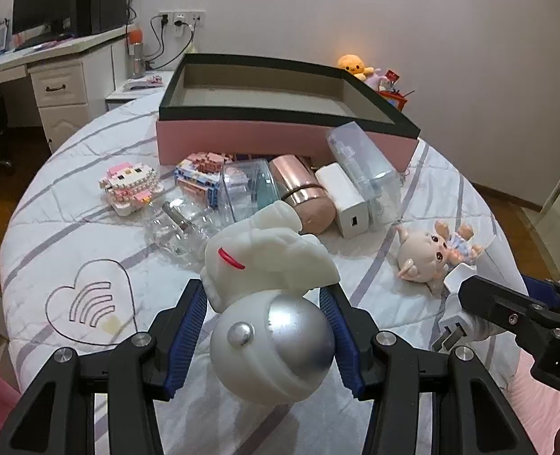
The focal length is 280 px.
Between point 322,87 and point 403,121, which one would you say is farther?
point 322,87

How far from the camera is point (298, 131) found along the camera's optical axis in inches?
10.01

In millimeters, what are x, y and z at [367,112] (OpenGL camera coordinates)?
(135, 172, -381)

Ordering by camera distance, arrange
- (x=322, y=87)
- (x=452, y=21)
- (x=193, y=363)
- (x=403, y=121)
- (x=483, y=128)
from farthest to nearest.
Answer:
(x=483, y=128), (x=452, y=21), (x=322, y=87), (x=403, y=121), (x=193, y=363)

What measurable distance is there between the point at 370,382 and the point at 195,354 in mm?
100

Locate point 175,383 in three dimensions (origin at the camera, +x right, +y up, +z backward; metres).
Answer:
(-0.030, -0.046, -0.068)

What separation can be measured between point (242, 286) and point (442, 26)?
1757 millimetres

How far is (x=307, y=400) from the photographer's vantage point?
0.418 ft

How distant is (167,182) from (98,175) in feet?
0.235

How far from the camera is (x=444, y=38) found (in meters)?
1.098

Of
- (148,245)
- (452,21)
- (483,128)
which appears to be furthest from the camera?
(483,128)

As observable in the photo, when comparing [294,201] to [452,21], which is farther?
[452,21]

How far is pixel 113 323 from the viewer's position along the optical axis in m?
0.132

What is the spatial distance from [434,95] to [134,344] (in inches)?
72.35

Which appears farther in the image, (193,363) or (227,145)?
(227,145)

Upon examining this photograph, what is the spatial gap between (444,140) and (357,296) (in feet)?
6.154

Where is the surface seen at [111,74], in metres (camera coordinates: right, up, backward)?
(-0.759, 0.695, -0.948)

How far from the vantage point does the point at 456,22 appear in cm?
100.8

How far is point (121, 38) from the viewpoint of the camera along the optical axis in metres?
0.925

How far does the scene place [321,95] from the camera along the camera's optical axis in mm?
452

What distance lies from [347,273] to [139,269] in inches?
5.64

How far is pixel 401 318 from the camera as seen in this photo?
0.174 m

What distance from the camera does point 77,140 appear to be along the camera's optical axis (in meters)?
0.251
